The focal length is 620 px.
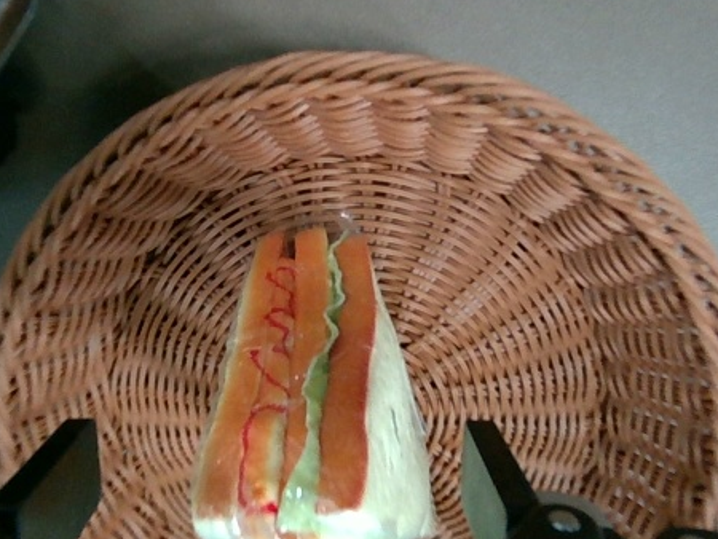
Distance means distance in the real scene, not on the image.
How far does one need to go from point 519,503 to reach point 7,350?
0.196 metres

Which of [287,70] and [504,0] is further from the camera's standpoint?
[504,0]

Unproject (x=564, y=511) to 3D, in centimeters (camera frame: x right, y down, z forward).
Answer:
(3.8, 4.5, 11.9)

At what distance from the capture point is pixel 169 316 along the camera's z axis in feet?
0.877

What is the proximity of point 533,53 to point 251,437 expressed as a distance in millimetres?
188

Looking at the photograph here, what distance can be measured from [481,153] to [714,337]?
10.2cm

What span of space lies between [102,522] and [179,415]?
0.192 ft

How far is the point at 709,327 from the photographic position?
219mm

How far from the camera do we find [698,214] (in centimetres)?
27.0

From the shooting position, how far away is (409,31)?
25.1 cm

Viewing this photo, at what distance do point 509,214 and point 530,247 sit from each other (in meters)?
0.016

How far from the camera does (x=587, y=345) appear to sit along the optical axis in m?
0.273

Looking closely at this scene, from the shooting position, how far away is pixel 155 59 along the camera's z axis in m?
0.254

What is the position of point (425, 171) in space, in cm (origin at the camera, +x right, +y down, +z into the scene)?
(2.7, -4.1, 25.5)

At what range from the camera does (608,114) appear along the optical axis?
259 mm

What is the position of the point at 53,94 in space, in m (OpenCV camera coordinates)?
(-0.133, -0.076, 0.258)

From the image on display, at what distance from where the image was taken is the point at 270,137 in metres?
0.231

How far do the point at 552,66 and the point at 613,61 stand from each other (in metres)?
0.025

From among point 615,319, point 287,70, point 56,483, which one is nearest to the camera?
point 56,483

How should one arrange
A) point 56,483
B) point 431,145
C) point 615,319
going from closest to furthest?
1. point 56,483
2. point 431,145
3. point 615,319

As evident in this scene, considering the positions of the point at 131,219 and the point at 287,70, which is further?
the point at 131,219

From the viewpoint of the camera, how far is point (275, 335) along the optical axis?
0.202m
